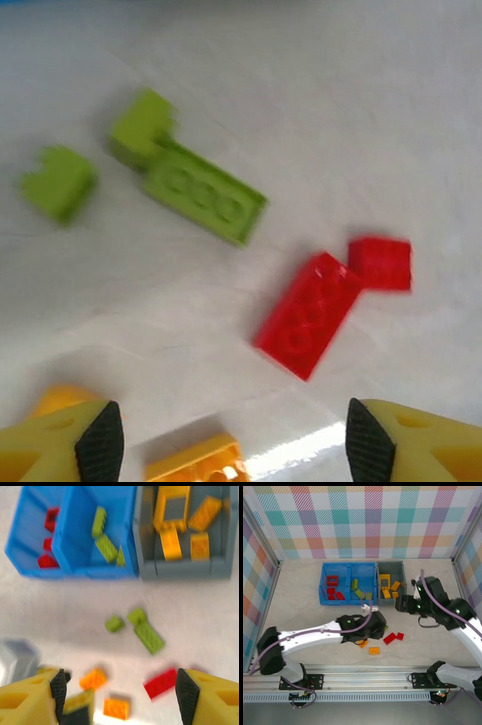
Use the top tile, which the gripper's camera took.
For real, which is bigger: the green cube at [142, 125] or the green plate at [205, 192]?
The green plate.
need distance the green cube at [142, 125] to the green plate at [205, 192]
4.9 centimetres.
Determine the physical width of the green cube at [142, 125].
2.7 centimetres.
Is the green plate at [205, 192] more than 2 centimetres in width? Return a boolean.
True
Estimate the distance from the camera to the green plate at [205, 192].
24.2 centimetres.
camera to the green cube at [142, 125] distance pls
21.5 centimetres.
